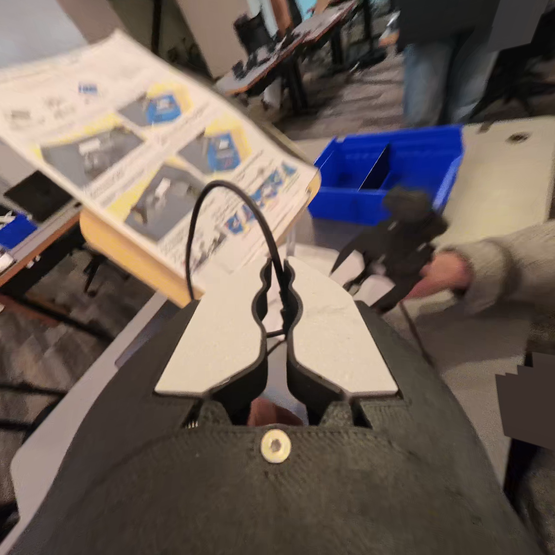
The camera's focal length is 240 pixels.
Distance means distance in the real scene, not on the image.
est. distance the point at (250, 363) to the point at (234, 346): 0.3 inches.
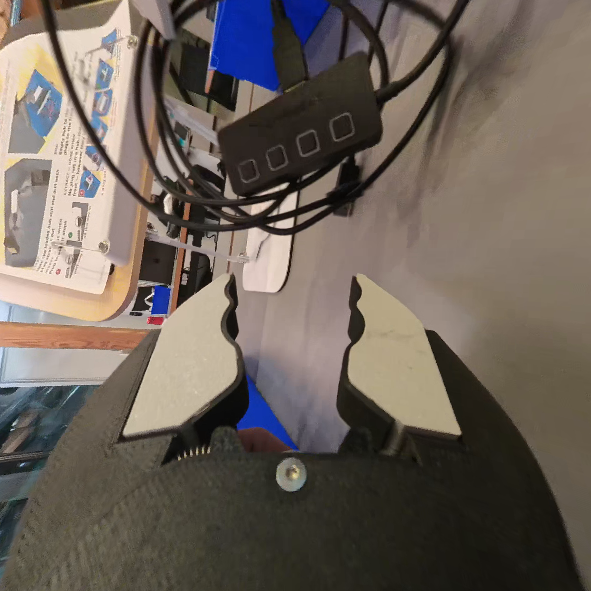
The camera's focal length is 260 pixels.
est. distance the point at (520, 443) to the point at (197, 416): 3.0 inches.
